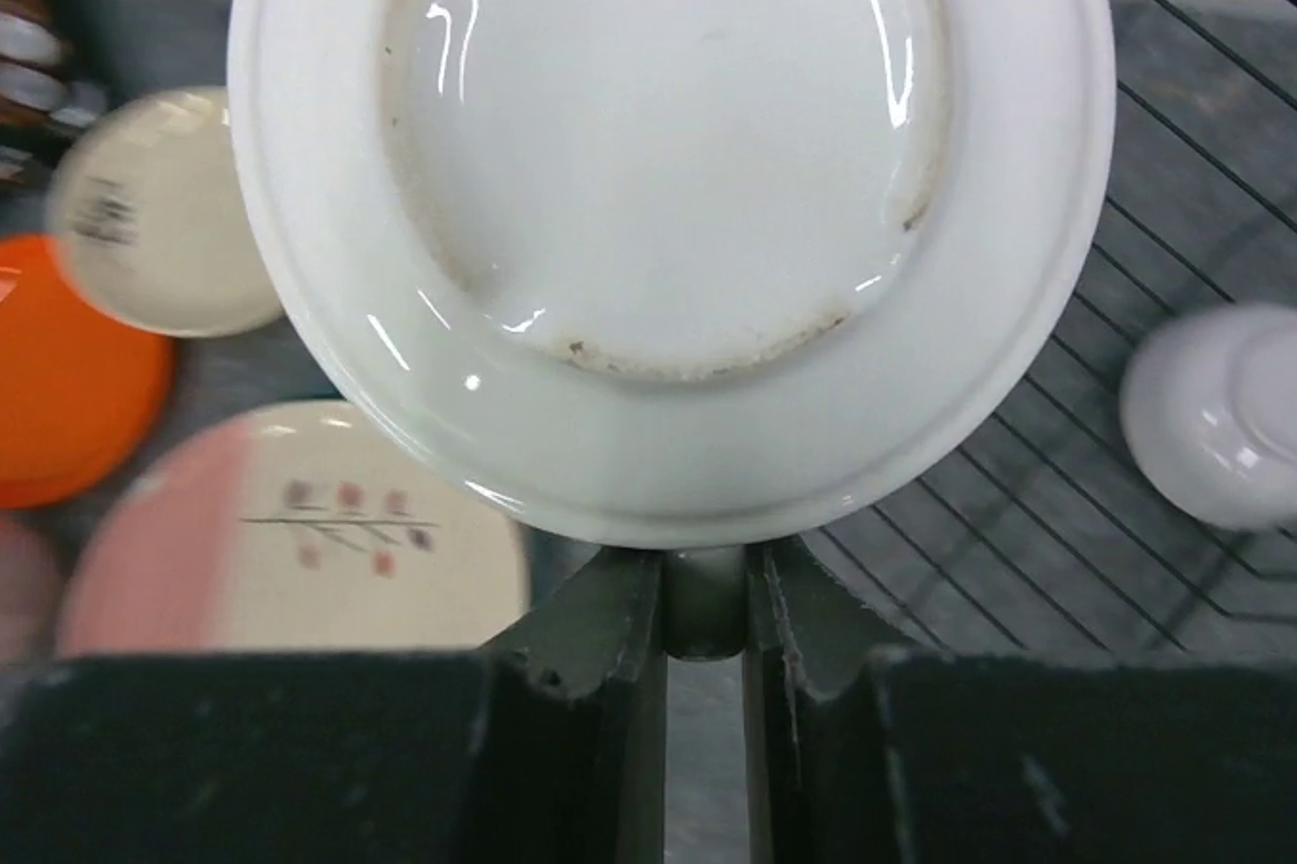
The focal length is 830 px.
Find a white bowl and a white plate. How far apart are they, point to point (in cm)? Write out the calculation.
White bowl: pixel (1252, 397), depth ≈ 36.2 cm
White plate: pixel (672, 195), depth ≈ 9.1 cm
Offset across the image ≈ 24.3 cm
Depth offset = 36.2 - 9.1 = 27.1 cm
Total distance = sqrt(offset across the image^2 + depth offset^2) = sqrt(24.3^2 + 27.1^2) = 36.4 cm
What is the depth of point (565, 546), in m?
0.426
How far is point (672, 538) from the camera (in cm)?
10.3
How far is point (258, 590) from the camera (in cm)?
39.4
